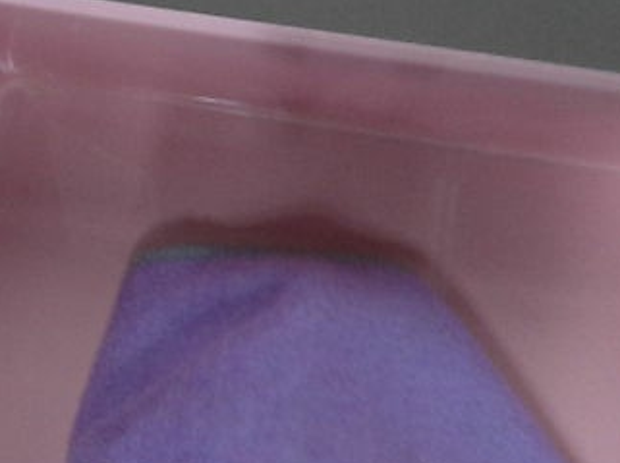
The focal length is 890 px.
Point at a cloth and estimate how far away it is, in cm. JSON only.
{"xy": [294, 413], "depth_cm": 24.7}
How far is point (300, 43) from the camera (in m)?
0.202
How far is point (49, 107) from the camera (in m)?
0.303
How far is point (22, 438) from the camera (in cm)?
29.4
